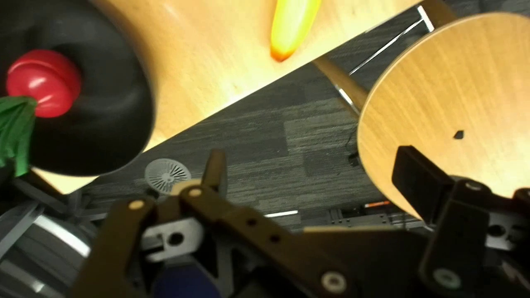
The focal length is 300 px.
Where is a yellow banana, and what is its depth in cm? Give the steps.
Position in the image: (291, 29)
Endpoints: (272, 24), (308, 32)
Apparent size = sqrt((308 - 272)^2 + (32 - 24)^2) = 37 px
Actual size: about 3.5 cm
Depth = focal length * actual size / apparent size = 300 * 3.5 / 37 = 28.4 cm
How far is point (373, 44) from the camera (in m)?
1.186
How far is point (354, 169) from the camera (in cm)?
148.1
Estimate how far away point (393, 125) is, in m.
0.485
